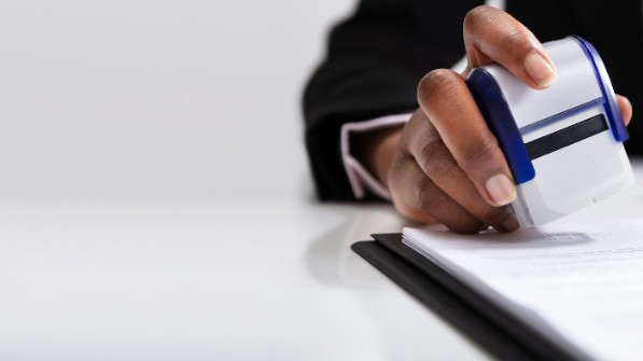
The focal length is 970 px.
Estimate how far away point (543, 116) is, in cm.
37.5
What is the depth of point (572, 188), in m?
0.384
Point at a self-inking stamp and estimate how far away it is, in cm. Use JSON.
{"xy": [556, 133], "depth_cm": 37.6}
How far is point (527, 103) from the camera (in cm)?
37.5
